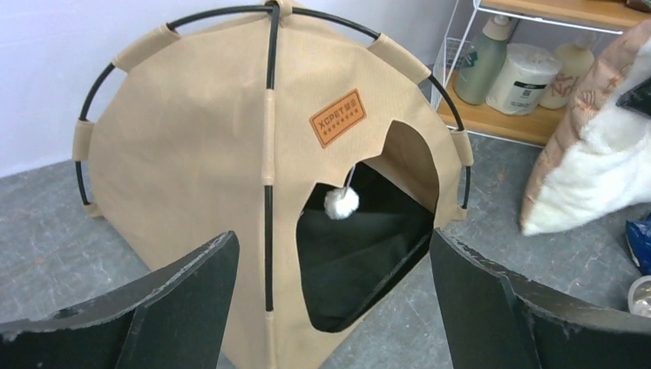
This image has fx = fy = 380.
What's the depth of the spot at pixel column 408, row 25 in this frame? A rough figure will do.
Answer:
Maybe 78 cm.
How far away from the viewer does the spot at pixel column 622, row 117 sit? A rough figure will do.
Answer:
It's roughly 46 cm from the lens.
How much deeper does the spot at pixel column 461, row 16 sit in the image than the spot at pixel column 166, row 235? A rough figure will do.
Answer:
Approximately 36 cm.
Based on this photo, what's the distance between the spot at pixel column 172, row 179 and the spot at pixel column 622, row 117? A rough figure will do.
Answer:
About 55 cm apart.
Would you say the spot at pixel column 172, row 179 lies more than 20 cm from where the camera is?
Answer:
Yes
